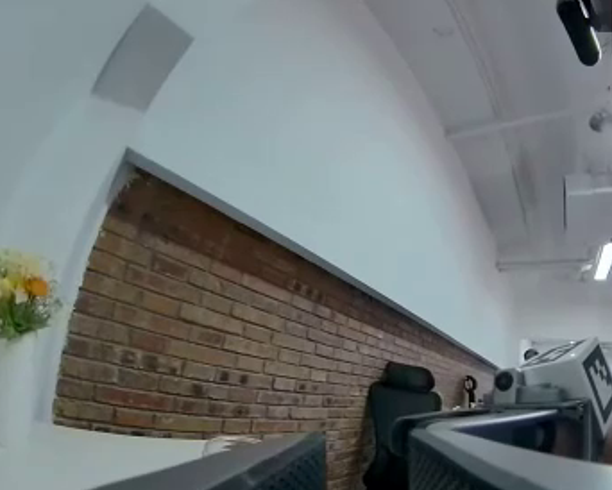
Could you work out the distance between the surface at (559, 283) and the surface at (480, 371)? Use m.
About 2.38 meters
Say whether the surface at (566, 126) sits closer to the lens than the surface at (591, 274) does. Write 1 for yes and 0 for no.
1
Report the depth value at the surface at (480, 371). Use m.
About 2.85 meters
